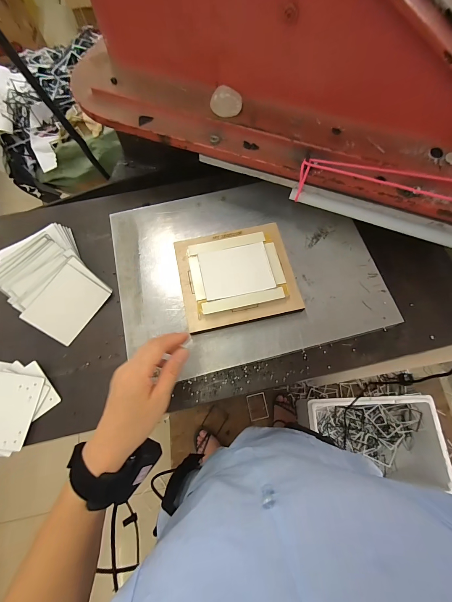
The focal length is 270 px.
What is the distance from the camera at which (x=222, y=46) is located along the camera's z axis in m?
0.401

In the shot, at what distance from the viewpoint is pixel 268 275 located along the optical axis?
0.420 m

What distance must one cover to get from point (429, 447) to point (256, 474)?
44.27 inches

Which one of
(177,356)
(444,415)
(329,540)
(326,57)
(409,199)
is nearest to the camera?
(329,540)

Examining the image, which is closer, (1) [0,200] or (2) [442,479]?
(2) [442,479]

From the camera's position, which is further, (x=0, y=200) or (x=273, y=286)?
(x=0, y=200)

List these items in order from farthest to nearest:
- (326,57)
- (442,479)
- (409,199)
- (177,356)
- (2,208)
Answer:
(2,208)
(442,479)
(409,199)
(326,57)
(177,356)

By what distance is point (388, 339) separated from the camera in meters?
0.441

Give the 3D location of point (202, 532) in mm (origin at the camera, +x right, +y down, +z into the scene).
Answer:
(-19, 192, 226)

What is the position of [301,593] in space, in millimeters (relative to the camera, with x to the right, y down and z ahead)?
(49, 192, 178)

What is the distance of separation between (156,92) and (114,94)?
0.069m

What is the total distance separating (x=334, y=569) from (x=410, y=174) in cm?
45.2

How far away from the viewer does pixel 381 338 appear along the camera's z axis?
1.452 ft

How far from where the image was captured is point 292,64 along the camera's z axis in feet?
1.209

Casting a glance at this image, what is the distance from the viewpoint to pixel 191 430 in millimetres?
1202

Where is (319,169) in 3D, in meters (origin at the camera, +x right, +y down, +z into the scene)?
(0.139, -0.197, 0.408)

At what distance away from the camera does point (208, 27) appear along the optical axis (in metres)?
0.391

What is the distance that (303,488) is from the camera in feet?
0.853

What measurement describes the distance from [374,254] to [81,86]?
57.3 cm

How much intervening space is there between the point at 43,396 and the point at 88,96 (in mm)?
491

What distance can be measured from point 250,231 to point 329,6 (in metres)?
0.275

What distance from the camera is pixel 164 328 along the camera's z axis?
16.83 inches

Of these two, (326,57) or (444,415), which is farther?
(444,415)
